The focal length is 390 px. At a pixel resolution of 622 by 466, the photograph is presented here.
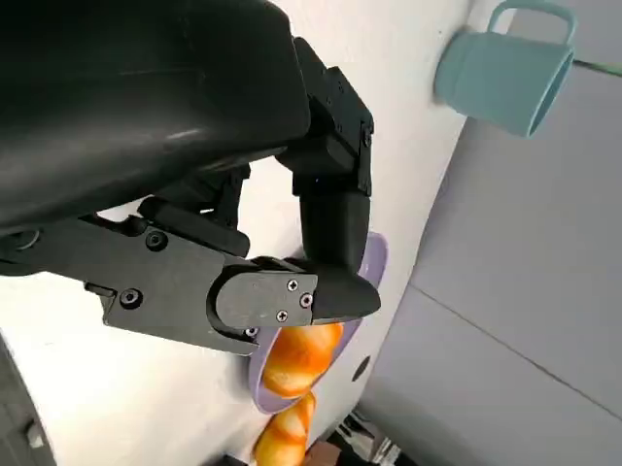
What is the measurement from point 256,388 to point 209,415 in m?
0.054

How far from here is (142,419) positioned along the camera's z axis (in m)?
0.232

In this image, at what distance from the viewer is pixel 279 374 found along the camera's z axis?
0.299 metres

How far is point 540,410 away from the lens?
0.524 metres

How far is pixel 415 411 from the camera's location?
2.188 ft

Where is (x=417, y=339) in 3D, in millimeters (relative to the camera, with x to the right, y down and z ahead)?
(163, 170, 618)

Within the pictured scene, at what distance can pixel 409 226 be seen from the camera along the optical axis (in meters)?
0.491

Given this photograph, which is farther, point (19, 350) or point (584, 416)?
point (584, 416)

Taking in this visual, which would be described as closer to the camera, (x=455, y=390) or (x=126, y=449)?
(x=126, y=449)

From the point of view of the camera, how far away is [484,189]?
1.621ft

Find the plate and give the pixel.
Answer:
(374,257)

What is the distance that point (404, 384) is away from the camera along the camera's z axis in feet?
2.179

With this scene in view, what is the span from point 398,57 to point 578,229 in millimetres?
315

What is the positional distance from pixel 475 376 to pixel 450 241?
0.212 metres

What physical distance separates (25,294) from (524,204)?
0.493 meters

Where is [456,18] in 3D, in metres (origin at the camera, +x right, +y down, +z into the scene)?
(0.119, -0.184, 0.321)

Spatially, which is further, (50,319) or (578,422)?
(578,422)

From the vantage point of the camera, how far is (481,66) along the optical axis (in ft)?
0.994
